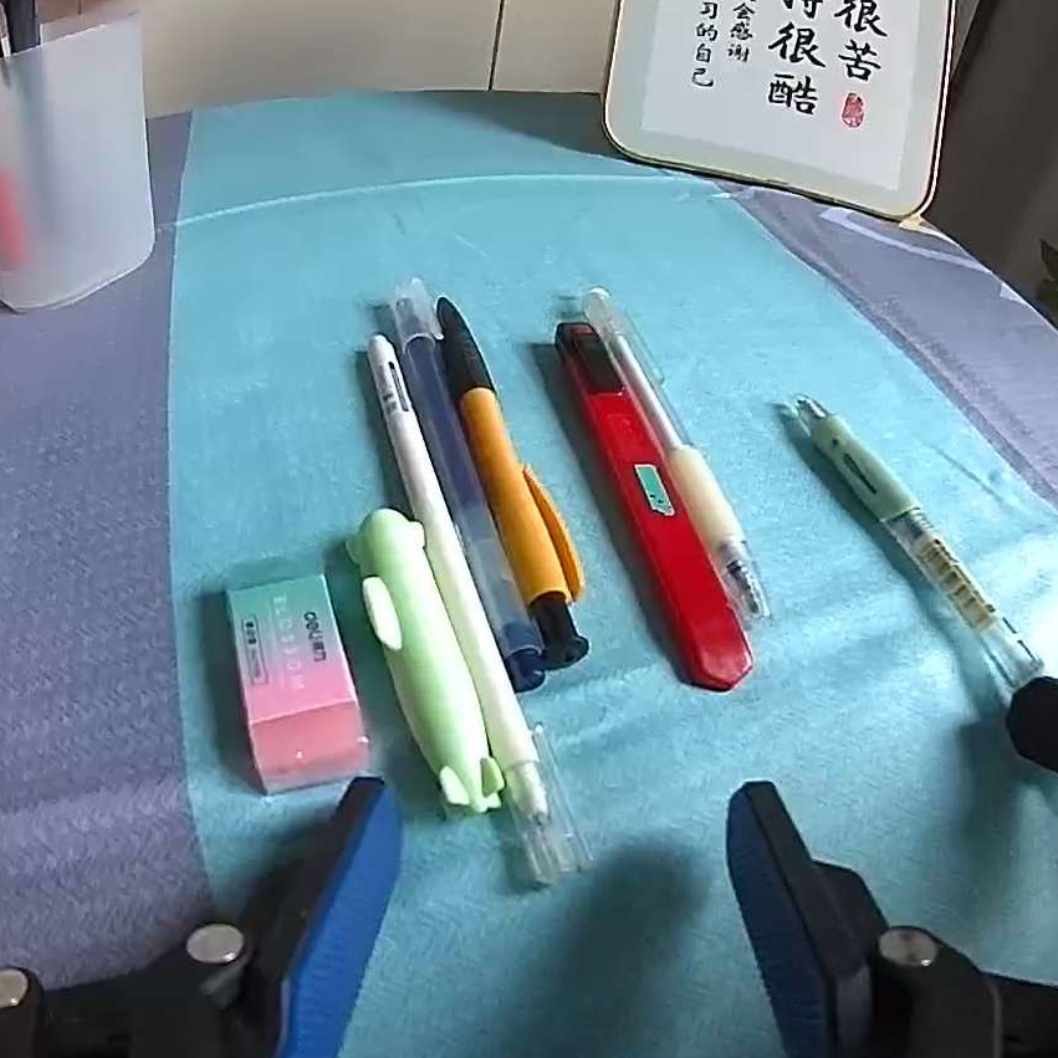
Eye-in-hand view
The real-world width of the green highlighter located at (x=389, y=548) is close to 0.013 m.
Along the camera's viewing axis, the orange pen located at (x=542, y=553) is 0.158 m out.
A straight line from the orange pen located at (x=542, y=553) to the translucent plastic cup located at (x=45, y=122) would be 0.209 m long.
